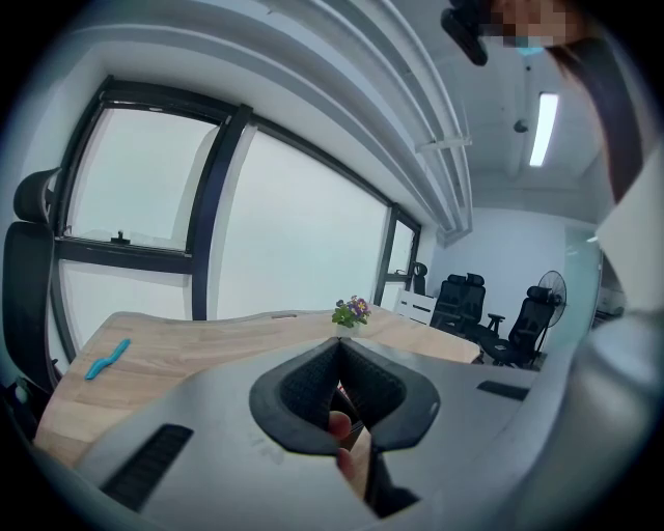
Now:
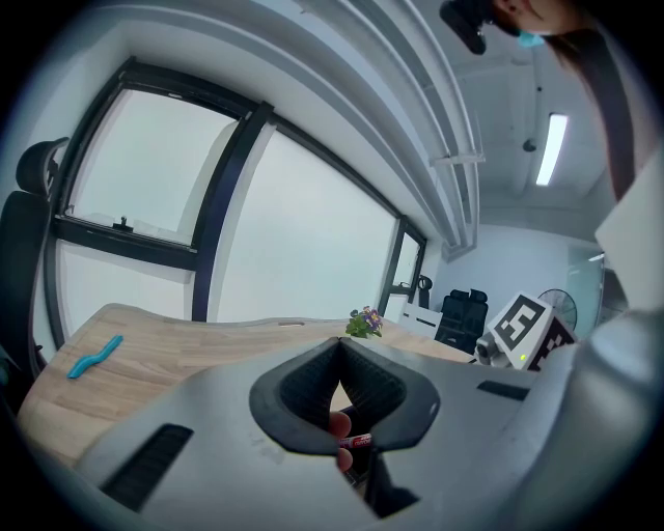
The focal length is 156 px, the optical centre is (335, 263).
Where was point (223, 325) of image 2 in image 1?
[220, 321]
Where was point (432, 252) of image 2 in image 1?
[426, 238]
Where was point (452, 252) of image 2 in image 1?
[448, 237]
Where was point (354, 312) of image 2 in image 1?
[340, 302]
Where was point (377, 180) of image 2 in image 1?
[364, 171]
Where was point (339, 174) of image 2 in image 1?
[325, 167]
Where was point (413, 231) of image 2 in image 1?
[406, 218]
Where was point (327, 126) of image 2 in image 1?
[307, 121]
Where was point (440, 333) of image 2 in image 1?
[436, 318]
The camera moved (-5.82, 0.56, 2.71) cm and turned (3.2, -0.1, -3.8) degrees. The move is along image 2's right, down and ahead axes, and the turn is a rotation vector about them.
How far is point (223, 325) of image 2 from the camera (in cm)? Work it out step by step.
Same point in image 1: (220, 321)
Lens distortion: too large to triangulate
Estimated depth ≈ 44.0 cm
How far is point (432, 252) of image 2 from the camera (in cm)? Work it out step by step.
Same point in image 1: (426, 238)
Lens distortion: too large to triangulate
Estimated depth ≈ 222.6 cm
